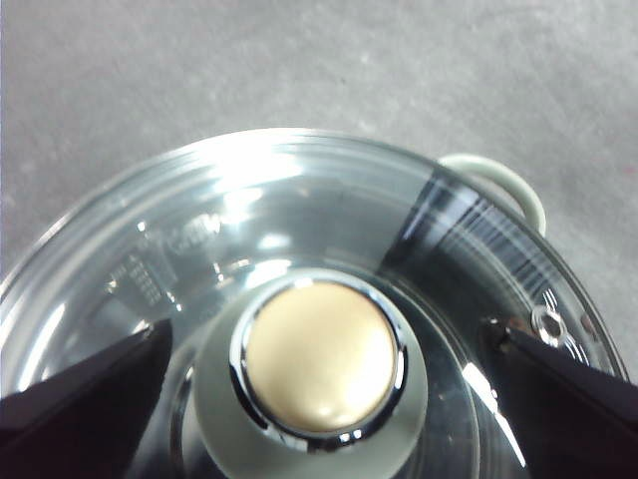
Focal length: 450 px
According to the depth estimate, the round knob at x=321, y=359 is 11.8 cm from the camera.
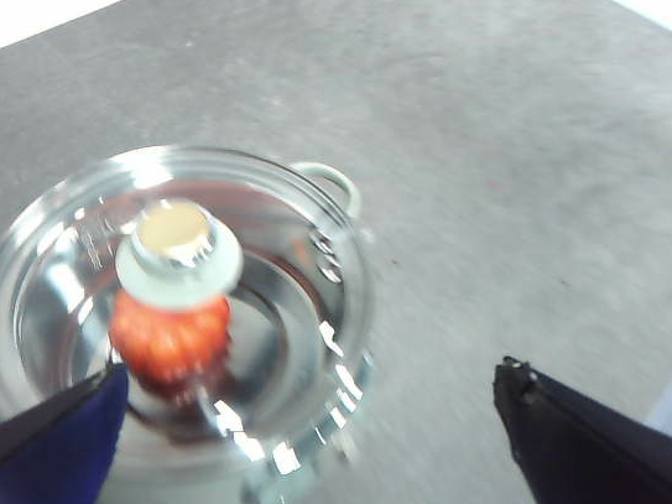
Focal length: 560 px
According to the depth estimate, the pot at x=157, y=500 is 33.8 cm from the camera.
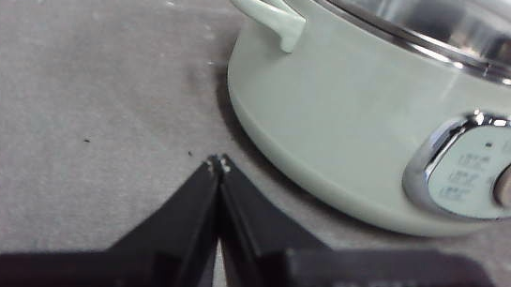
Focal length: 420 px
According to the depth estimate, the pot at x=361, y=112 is 24.4 cm from the camera.
